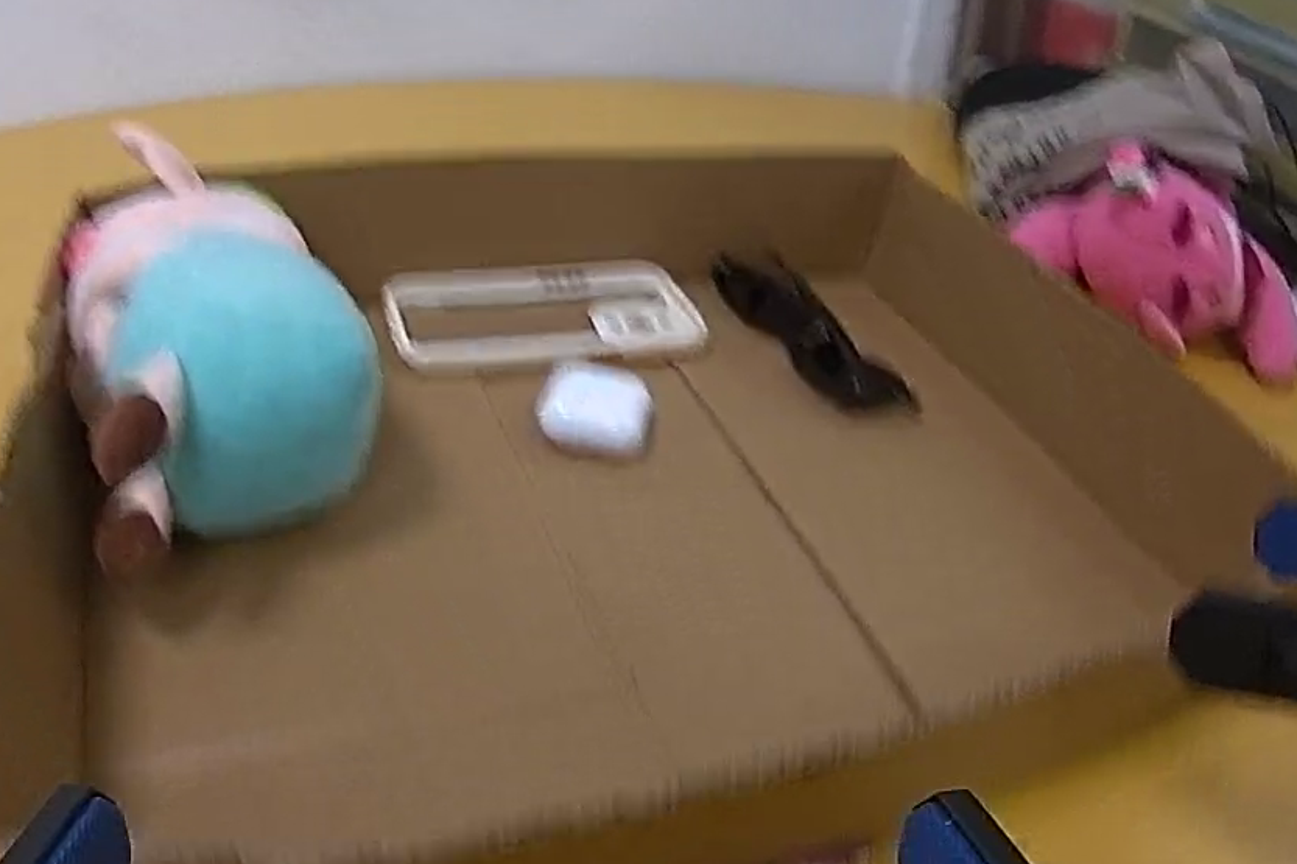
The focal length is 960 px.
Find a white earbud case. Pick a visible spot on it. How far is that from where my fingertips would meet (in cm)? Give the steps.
Where the fingertips would meet: pixel (512, 765), depth ≈ 13.1 cm
White earbud case: pixel (595, 411), depth ≈ 38.2 cm
Forward = object depth - fingertip depth = 38.2 - 13.1 = 25.1 cm
Right of the fingertips ≈ 3.3 cm
Down from the fingertips ≈ -7.7 cm
Total distance = sqrt(forward^2 + right^2 + down^2) = sqrt(25.1^2 + 3.3^2 + (-7.7)^2) = 26.5 cm
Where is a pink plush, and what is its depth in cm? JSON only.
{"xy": [1168, 271], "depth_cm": 50.7}
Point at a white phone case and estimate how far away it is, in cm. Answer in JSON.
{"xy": [545, 318], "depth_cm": 46.5}
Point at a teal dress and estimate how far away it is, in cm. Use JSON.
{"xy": [218, 365], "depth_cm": 27.6}
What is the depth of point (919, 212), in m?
0.485
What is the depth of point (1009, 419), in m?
0.438
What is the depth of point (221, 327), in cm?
27.8
